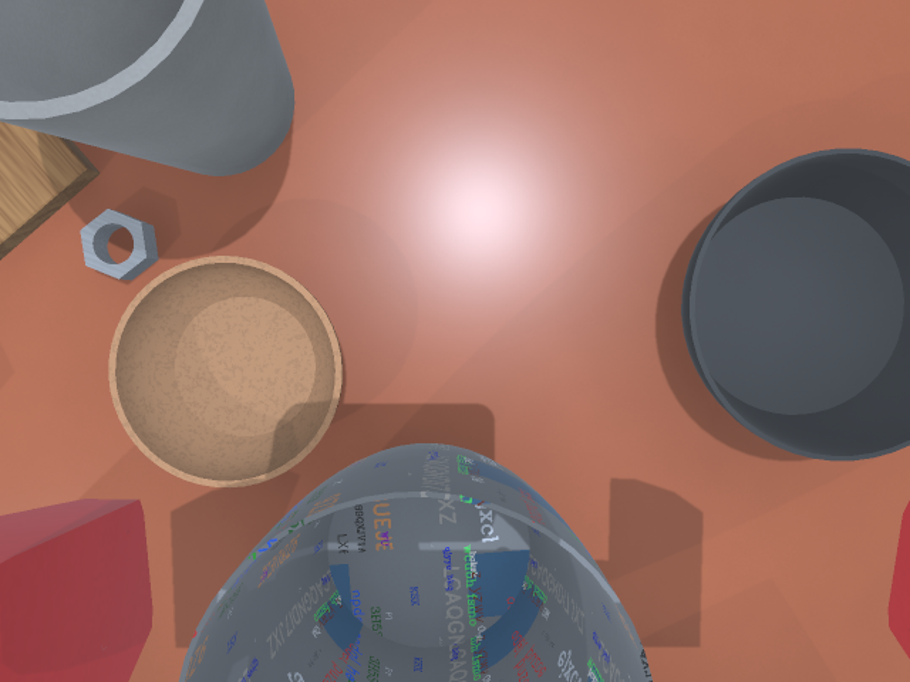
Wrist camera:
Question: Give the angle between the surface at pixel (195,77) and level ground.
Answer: approximately 85°

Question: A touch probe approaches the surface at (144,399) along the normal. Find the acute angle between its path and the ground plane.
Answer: approximately 23°

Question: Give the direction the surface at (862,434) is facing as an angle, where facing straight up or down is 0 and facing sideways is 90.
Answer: approximately 76°

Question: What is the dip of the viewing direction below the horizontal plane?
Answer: approximately 87°

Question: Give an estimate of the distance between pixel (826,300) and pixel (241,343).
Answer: approximately 19 centimetres

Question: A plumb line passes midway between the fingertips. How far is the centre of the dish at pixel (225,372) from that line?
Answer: approximately 8 centimetres

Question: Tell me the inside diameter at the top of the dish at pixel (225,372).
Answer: approximately 7 centimetres

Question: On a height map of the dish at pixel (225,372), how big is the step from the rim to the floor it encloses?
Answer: approximately 2 centimetres

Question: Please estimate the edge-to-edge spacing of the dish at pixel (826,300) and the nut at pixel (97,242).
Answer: approximately 17 centimetres

